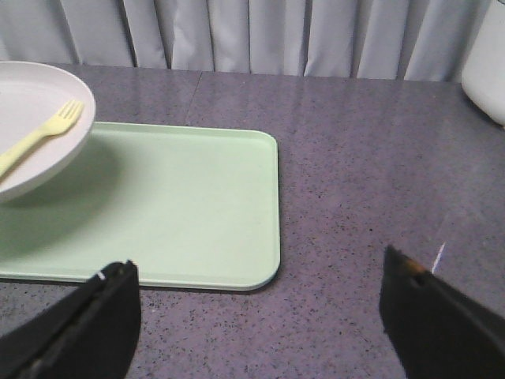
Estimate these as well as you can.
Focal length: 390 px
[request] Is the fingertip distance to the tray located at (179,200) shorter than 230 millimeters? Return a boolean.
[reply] False
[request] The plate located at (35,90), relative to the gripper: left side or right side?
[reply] Left
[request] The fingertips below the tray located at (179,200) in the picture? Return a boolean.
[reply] True
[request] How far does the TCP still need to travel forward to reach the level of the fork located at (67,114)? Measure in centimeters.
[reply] 32.2 centimeters
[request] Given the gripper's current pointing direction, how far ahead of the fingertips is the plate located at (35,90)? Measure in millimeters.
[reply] 359 millimeters
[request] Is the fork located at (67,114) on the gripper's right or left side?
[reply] Left
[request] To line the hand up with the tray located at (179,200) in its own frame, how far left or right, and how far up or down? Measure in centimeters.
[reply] Left 8.4 centimeters and down 10.2 centimeters
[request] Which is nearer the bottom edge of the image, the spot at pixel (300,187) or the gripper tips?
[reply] The gripper tips
